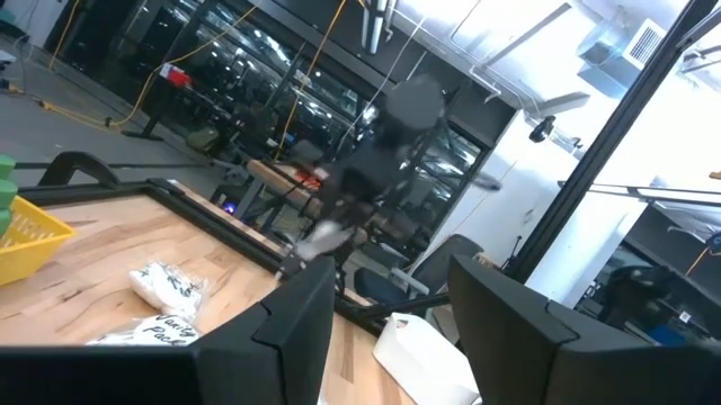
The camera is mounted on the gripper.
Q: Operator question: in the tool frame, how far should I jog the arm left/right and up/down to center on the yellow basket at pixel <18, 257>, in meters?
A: 0.316 meters left, 0.096 meters down
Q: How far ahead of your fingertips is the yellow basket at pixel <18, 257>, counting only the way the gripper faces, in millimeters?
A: 188 millimeters
